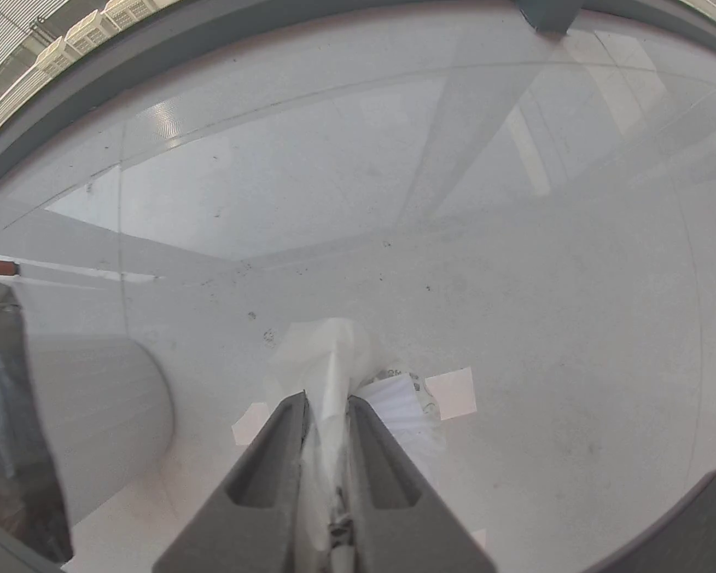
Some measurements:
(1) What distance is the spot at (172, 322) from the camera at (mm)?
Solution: 295 millimetres.
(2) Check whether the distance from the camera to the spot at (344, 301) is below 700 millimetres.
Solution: Yes.
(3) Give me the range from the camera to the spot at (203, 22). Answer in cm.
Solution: 24.6 centimetres.
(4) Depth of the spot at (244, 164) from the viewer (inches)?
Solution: 11.7 inches.
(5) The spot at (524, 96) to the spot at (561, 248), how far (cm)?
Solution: 19.8 centimetres.
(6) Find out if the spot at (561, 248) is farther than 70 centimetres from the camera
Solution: No.
